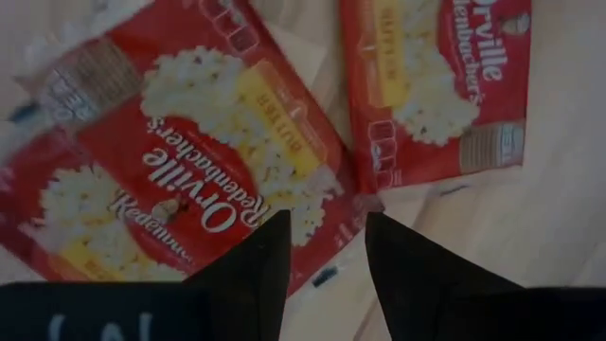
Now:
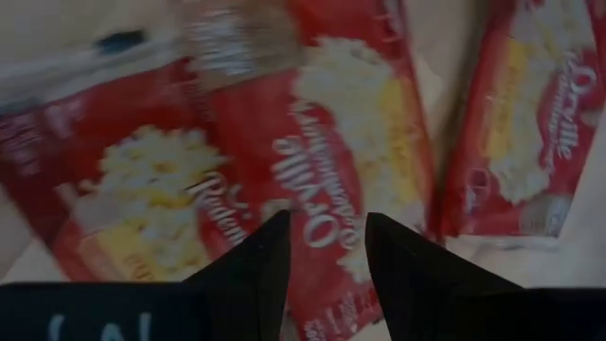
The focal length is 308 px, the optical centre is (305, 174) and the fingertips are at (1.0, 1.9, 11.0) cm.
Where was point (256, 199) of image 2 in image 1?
[146, 205]
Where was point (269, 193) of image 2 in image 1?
[156, 198]
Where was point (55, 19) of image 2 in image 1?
out of view
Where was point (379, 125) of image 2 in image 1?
[247, 113]
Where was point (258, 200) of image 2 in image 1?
[149, 205]
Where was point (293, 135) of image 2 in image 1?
[158, 148]
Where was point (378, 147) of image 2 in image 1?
[255, 132]
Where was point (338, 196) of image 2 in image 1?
[227, 185]
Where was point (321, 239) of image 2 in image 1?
[221, 224]
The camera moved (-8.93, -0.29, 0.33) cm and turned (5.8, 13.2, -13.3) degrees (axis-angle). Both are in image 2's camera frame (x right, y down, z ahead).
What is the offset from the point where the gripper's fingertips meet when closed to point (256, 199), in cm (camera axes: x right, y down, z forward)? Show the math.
In image 1: (146, 205)
Lens distortion: small
With the camera's turn undone = (146, 205) rotated by (-5.8, -13.2, 13.3) degrees = (32, 191)
Shift in x = 32 - 256 = -224 px
Pixels from centre = 32 - 305 = -273 px
Depth = (focal length · move right - pixels from centre · move ahead) / shift = (308 · (-8.93) - (-273) · 0.33) / (-224) = (-2750.44 - (-90.09)) / (-224) = -2660.35 / (-224) = 11.9 cm
Right of the camera = (x - centre x) · depth / focal length = (256 - 305) · 11.9 / 308 = -1.9 cm
Down from the camera = (y - centre y) · depth / focal length = (199 - 174) · 11.9 / 308 = 1.0 cm
From the fingertips = (right, down, depth) - fingertips = (-1.9, 1.0, 11.9) - (1.0, 1.9, 11.0) = (-2.9, -0.9, 0.9) cm
Would closing now pinch that exact spot? maybe
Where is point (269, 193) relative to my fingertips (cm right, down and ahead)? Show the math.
In image 1: (156, 198)
Lens distortion: small
With the camera's turn undone = (156, 198) rotated by (-5.8, -13.2, 13.3) degrees = (48, 186)
Shift in x = 48 - 269 = -221 px
Pixels from centre = 48 - 305 = -257 px
Depth = (focal length · move right - pixels from centre · move ahead) / shift = (308 · (-8.93) - (-257) · 0.33) / (-221) = (-2750.44 - (-84.81)) / (-221) = -2665.63 / (-221) = 12.1 cm
Right of the camera = (x - centre x) · depth / focal length = (269 - 305) · 12.1 / 308 = -1.4 cm
Down from the camera = (y - centre y) · depth / focal length = (193 - 174) · 12.1 / 308 = 0.7 cm
From the fingertips = (right, down, depth) - fingertips = (-1.4, 0.7, 12.1) - (1.0, 1.9, 11.0) = (-2.4, -1.2, 1.1) cm
Would closing now pinch that exact spot? maybe
